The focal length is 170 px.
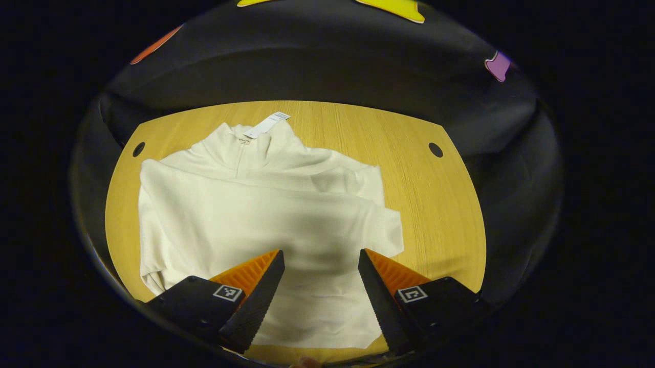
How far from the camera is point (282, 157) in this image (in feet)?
0.991

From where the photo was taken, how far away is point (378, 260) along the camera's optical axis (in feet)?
0.408

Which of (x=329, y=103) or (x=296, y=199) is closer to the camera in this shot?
(x=296, y=199)

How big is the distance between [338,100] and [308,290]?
0.480 metres

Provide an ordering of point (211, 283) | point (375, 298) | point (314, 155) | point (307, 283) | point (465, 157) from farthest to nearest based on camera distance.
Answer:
point (465, 157) → point (314, 155) → point (307, 283) → point (375, 298) → point (211, 283)

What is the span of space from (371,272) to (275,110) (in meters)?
0.422

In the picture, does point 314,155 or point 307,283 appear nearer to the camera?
point 307,283

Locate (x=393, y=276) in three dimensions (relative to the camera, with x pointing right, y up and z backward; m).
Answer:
(0.049, -0.073, -0.096)

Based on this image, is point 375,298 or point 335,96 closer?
point 375,298

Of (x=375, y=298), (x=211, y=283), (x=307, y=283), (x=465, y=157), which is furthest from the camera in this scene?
(x=465, y=157)

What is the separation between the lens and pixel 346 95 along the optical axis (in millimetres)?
362

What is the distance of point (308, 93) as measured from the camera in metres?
0.343

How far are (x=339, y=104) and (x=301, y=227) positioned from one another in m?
0.369

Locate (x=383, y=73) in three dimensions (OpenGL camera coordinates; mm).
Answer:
(134, 309, -280)

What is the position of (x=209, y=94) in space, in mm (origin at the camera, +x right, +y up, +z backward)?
(-301, 273, -271)

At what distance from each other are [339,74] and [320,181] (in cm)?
28.3

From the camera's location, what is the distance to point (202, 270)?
7.19 inches

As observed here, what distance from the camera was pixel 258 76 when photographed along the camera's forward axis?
26.5 cm

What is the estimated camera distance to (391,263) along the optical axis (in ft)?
0.385

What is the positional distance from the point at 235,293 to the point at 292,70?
16.31 inches

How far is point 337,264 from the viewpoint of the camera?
228 mm

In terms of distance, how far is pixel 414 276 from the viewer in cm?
9.2

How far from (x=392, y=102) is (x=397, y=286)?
479mm
